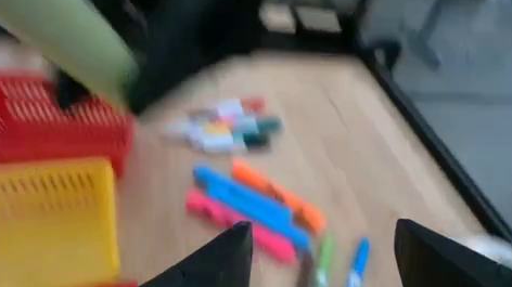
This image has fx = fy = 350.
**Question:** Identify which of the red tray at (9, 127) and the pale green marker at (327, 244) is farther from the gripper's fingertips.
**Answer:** the red tray

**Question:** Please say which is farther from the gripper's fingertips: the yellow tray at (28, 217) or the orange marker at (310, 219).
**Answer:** the yellow tray

